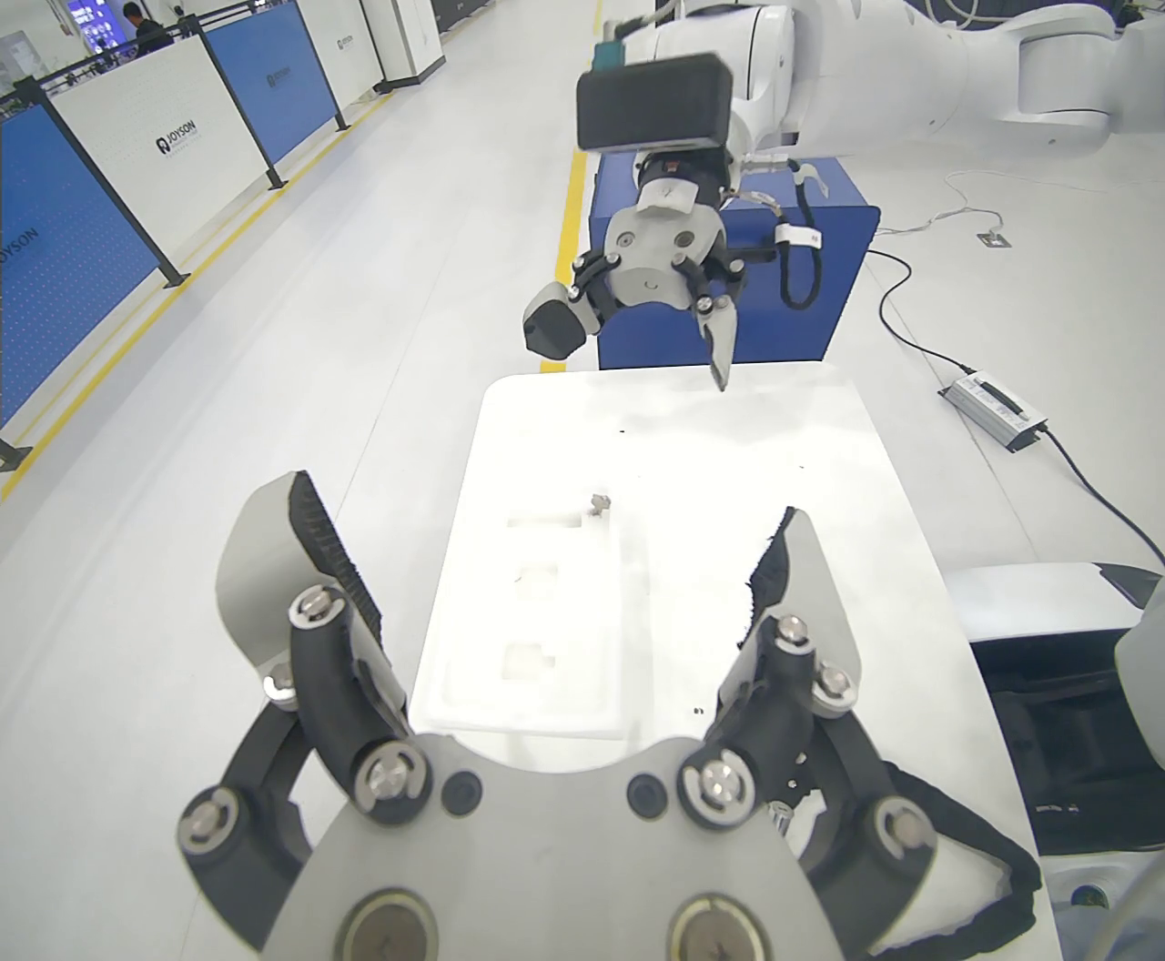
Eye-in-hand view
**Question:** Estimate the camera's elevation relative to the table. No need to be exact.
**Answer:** 49 cm

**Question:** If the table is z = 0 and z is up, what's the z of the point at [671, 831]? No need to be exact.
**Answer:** 42 cm

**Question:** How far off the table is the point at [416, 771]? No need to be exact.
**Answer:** 43 cm

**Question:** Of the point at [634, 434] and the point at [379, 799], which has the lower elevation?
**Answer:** the point at [634, 434]

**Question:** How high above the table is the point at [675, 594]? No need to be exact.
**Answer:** 0 cm

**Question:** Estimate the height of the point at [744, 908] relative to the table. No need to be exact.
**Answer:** 43 cm

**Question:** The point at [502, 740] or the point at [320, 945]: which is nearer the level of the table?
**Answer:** the point at [502, 740]

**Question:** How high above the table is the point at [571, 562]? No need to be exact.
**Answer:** 3 cm

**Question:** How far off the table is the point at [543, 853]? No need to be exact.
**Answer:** 43 cm

